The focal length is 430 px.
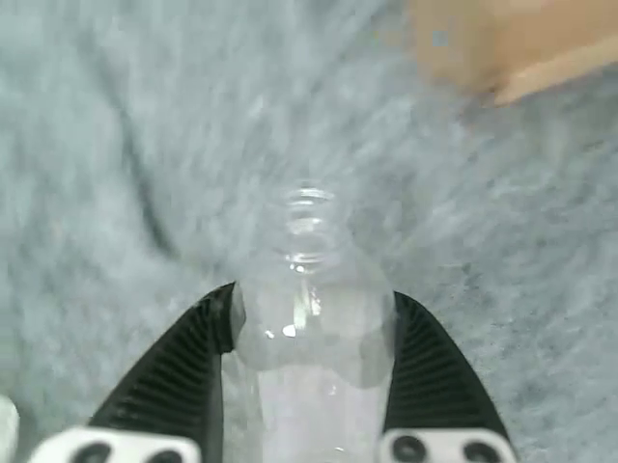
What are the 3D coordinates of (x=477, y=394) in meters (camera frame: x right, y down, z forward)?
(0.033, 0.034, 0.090)

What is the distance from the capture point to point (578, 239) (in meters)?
0.162

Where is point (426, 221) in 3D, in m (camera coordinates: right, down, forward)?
(0.039, -0.004, 0.158)

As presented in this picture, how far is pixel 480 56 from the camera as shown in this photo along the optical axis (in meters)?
0.136

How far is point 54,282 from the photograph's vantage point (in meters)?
0.162

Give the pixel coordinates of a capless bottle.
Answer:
[309, 333]

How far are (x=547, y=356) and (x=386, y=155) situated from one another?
4.41 inches

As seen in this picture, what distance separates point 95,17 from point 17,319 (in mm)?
116

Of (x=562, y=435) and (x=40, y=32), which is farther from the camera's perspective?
(x=562, y=435)

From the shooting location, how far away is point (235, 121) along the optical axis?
141mm

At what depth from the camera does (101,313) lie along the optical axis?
0.552 ft

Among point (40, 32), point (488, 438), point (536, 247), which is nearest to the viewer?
point (488, 438)

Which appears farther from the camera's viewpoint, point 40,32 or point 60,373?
point 60,373

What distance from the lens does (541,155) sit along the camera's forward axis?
14.9cm

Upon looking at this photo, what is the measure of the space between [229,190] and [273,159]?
0.063ft

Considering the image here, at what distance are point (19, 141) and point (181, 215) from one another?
0.181 ft

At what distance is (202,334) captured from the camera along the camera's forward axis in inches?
4.37

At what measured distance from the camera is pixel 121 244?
0.157 meters
